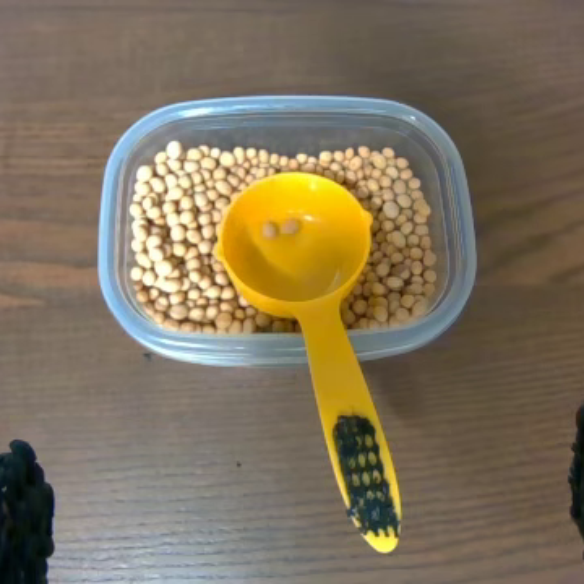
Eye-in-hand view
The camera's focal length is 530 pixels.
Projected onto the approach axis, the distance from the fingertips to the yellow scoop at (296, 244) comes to 0.169 m.
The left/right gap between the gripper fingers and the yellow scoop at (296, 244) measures 0.002 m to the right.
